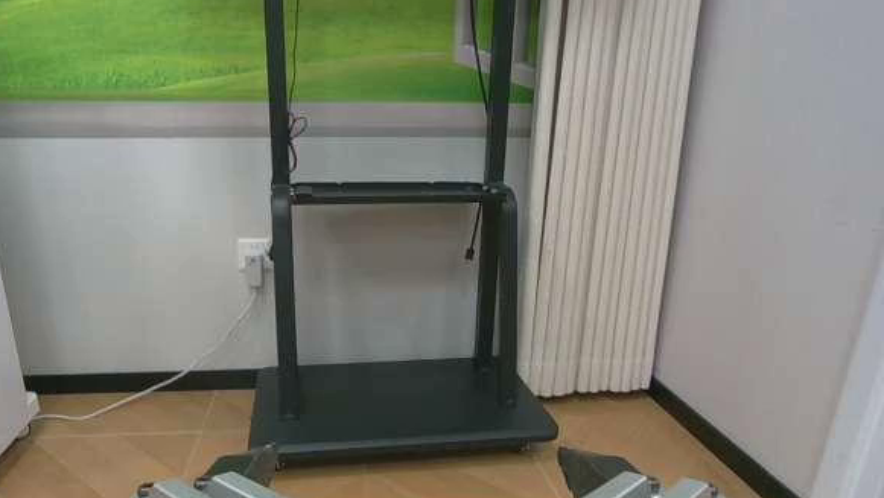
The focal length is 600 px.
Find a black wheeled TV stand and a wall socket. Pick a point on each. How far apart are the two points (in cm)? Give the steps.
Black wheeled TV stand: at (469, 404), depth ≈ 145.9 cm
Wall socket: at (250, 247), depth ≈ 157.2 cm
Difference in the image plane ≈ 68.9 cm
Depth difference = 157.2 - 145.9 = 11.3 cm
Distance = √(difference in the image plane² + depth difference²) = √(68.9² + 11.3²) = 69.8 cm
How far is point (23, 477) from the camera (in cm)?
129.1
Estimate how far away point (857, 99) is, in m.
1.021
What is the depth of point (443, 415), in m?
1.410
